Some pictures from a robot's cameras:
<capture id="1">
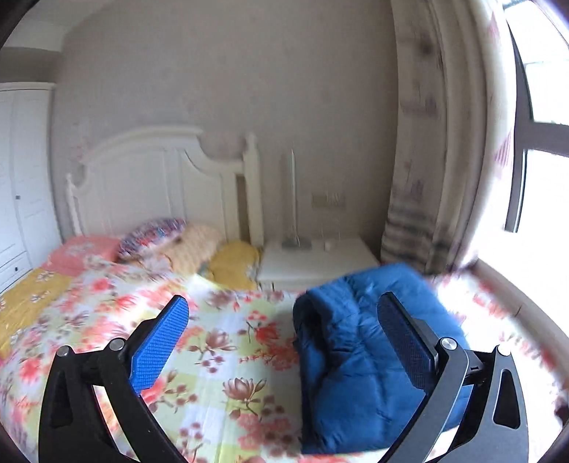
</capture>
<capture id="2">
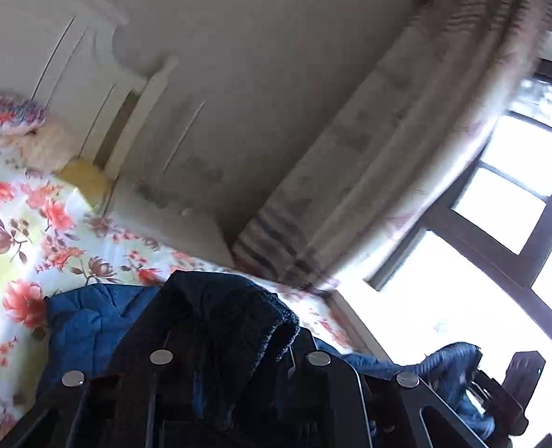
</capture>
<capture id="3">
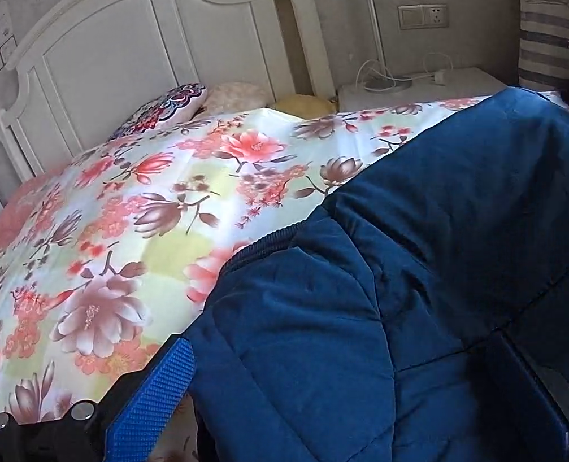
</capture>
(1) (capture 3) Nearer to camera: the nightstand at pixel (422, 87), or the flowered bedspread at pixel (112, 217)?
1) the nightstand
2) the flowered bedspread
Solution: 2)
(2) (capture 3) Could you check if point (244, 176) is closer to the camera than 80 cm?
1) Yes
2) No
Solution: 1)
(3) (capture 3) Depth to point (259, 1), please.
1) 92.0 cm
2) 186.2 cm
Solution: 1)
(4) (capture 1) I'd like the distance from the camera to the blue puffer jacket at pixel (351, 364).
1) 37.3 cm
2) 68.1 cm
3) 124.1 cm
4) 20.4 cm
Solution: 4)
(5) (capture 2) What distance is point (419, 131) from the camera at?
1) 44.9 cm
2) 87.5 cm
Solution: 2)
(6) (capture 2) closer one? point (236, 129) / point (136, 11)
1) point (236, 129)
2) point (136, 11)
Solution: 2)
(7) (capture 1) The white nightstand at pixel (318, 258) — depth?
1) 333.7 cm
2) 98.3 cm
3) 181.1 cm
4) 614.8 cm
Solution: 2)
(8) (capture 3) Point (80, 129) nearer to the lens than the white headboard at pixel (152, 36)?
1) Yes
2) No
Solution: 2)
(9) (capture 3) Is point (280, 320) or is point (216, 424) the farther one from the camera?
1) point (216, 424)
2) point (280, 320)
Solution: 2)
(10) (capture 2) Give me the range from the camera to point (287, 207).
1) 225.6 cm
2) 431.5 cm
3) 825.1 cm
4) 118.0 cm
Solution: 4)
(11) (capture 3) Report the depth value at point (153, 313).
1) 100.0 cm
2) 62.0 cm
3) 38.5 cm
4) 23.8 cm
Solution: 4)
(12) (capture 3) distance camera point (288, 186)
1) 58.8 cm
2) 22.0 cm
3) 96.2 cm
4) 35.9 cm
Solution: 4)
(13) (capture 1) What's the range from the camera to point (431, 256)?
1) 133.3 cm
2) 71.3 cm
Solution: 2)
